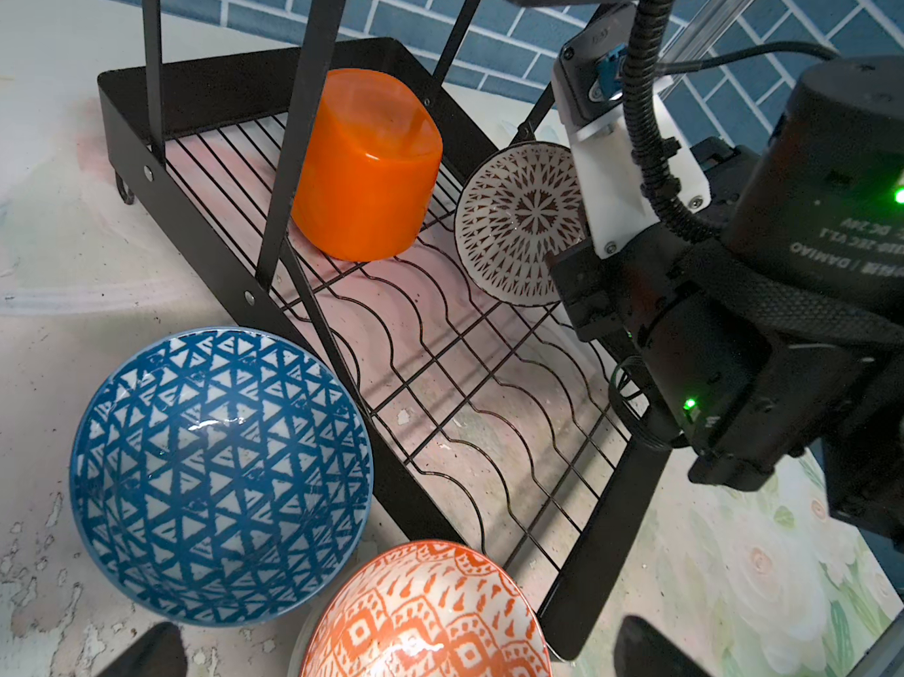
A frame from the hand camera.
[request] After going 300mm forward, am I still short of the dish rack at column 510, row 468? Reply YES or NO.
[reply] NO
[request] Along the approach axis only, how far from the fingertips to the blue triangle-patterned bowl at column 222, row 454? Measure in mm. Just the number.
[reply] 126
[request] How far must the arm move sideways so the gripper is aligned with the dish rack at column 510, row 468? Measure in mm. Just the number. Use signs: + is left.
[reply] -92
